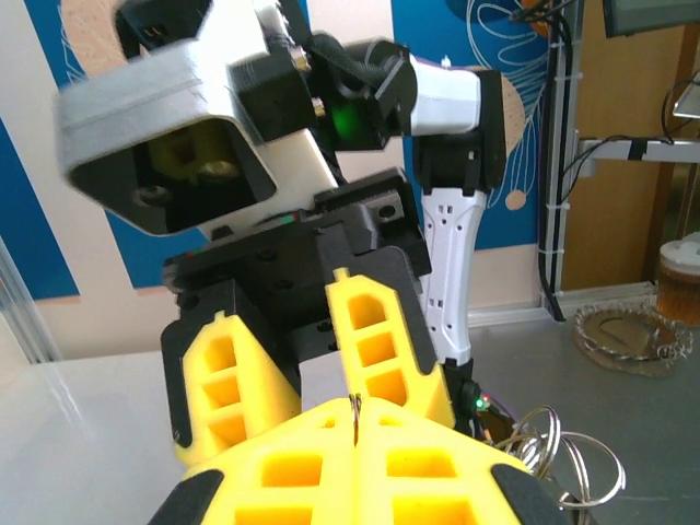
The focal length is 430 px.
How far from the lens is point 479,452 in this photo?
6.8 centimetres

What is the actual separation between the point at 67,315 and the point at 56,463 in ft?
1.10

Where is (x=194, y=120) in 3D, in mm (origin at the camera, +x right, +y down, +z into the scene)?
(-33, -30, 90)

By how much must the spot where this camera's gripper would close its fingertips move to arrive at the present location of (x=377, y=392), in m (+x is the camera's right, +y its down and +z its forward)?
(0.006, 0.001, 0.023)

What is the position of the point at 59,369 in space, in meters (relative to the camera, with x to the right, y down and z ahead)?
(-0.575, 0.212, 0.841)

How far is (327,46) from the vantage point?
0.21m

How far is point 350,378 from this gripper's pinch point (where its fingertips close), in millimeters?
24

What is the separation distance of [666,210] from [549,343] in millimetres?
500

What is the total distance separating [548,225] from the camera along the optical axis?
0.74 m

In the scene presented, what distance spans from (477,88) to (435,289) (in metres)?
0.21

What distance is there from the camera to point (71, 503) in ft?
1.82

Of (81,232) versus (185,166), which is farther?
(81,232)

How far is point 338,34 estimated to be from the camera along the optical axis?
2.116 feet

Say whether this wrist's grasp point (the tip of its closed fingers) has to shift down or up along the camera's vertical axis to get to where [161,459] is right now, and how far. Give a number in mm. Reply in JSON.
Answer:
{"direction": "down", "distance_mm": 244}

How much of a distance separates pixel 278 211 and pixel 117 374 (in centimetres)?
79.7

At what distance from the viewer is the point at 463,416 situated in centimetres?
48.9

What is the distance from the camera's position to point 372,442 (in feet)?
0.23

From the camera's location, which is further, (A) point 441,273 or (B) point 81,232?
(B) point 81,232

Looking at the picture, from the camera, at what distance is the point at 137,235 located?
0.79m

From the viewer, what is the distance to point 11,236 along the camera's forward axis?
2.597 feet

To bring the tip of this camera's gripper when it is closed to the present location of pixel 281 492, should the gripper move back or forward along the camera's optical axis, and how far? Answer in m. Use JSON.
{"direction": "back", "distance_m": 0.034}

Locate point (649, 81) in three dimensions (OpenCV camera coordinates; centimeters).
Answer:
(59.9, -36.2, 85.4)

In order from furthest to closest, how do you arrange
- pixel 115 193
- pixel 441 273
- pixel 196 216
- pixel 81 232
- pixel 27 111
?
pixel 81 232
pixel 27 111
pixel 441 273
pixel 196 216
pixel 115 193

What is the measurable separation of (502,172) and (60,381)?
0.85 m

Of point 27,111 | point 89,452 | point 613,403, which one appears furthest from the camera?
point 27,111

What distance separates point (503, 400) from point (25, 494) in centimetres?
67.2

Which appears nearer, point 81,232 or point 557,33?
point 557,33
